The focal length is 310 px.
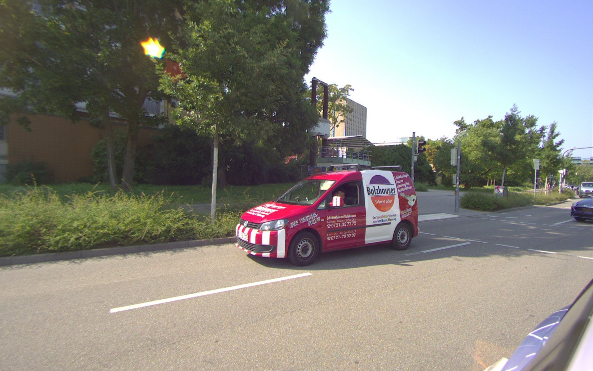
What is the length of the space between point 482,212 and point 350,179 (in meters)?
12.1

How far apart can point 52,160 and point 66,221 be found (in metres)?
18.9

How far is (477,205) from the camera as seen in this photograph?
55.8 feet

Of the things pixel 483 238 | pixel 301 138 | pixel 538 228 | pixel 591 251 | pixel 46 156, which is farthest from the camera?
pixel 46 156

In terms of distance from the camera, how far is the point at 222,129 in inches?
308

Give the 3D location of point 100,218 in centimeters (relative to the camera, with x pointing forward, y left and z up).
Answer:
(614, 384, -70)

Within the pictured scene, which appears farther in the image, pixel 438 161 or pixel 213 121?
pixel 438 161

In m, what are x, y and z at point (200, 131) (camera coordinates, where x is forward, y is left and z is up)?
(7.99, 2.39, 1.26)

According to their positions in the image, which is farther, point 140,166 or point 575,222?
point 140,166

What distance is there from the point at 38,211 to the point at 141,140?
2068 cm

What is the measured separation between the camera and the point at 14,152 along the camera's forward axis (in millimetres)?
18995

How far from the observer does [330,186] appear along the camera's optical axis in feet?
21.0

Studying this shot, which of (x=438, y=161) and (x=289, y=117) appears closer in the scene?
(x=289, y=117)

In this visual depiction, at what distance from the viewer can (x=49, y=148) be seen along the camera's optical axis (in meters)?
20.7

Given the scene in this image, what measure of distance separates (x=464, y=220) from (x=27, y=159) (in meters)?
25.1

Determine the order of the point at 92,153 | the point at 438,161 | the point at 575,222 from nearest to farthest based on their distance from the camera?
the point at 575,222 → the point at 92,153 → the point at 438,161

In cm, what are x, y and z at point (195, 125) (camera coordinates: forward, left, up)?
(824, 260, 145)

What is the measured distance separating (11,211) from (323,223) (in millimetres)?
6067

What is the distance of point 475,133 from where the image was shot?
36.4 metres

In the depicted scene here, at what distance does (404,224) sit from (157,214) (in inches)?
220

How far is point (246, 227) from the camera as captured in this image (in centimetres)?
594

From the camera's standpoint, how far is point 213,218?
8177mm

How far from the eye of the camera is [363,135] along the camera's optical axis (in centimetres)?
6948
